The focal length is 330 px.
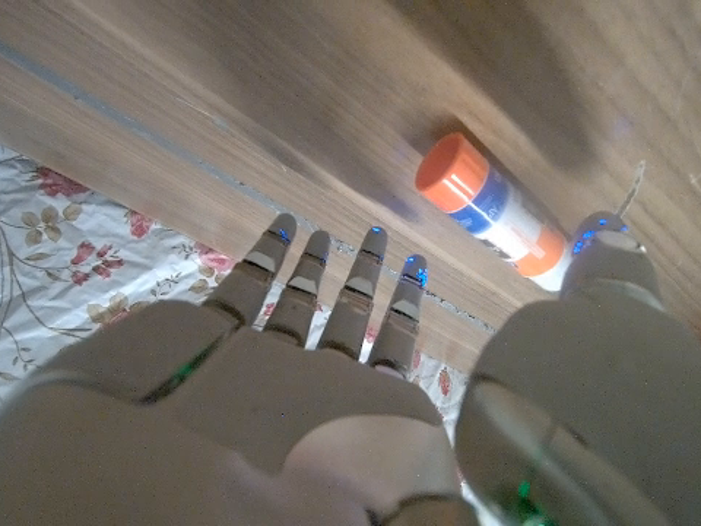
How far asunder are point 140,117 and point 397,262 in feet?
0.675

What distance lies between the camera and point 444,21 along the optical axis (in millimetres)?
103

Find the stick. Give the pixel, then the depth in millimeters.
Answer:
[494, 209], 135 millimeters

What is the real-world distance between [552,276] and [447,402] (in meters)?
0.529

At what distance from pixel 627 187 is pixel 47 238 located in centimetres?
56.3

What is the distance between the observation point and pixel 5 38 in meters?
0.200

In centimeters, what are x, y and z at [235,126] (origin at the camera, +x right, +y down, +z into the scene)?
(-6.5, -7.2, 19.2)

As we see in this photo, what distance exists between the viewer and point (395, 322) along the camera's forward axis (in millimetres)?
118

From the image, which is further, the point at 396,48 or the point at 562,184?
the point at 562,184

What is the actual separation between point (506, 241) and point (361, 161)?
83 mm

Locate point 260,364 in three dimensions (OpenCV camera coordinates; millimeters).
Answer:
(-19, 20, 68)

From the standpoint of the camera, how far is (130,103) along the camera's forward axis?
0.212m

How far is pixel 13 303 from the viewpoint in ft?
1.291

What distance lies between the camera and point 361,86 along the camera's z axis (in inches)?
5.35

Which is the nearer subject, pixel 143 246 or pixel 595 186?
pixel 595 186

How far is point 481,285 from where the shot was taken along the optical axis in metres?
0.261

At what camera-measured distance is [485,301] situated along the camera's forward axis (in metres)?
0.288

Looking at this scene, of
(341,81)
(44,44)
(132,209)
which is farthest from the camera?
(132,209)
